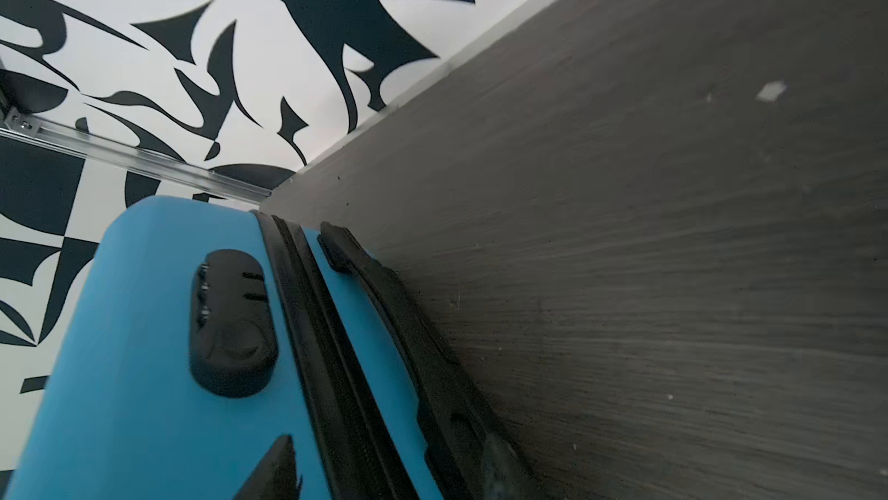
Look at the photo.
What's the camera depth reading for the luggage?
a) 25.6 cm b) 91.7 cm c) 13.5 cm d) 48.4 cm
c
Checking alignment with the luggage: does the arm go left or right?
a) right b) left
b
